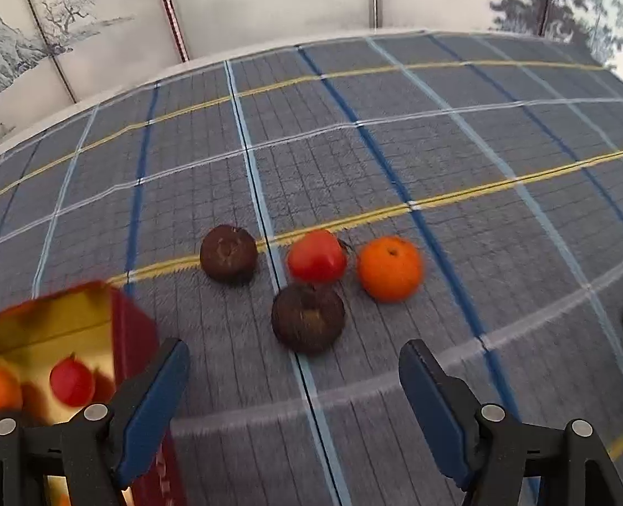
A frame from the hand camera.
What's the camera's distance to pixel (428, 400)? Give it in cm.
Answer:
about 8.6 cm
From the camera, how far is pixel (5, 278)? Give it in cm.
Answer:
about 22.7 cm
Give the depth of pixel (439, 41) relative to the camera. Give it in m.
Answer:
about 0.425 m
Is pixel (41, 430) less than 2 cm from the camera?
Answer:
no
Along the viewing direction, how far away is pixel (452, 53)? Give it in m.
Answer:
about 0.396 m
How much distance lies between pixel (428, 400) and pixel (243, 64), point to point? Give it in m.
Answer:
about 0.450 m
